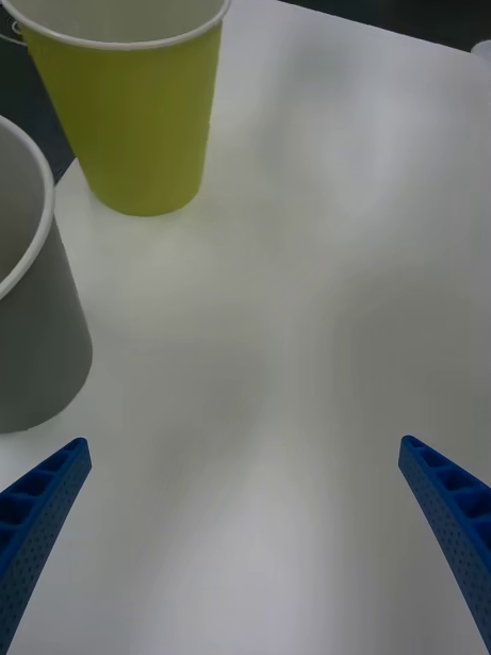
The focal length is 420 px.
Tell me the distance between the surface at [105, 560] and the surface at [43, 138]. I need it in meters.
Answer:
1.694 m
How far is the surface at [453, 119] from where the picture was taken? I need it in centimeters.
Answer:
70.2 cm
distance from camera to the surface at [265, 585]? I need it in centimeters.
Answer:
36.7 cm
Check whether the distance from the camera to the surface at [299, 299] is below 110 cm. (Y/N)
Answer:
Y
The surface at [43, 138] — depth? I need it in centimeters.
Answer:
161.8 cm
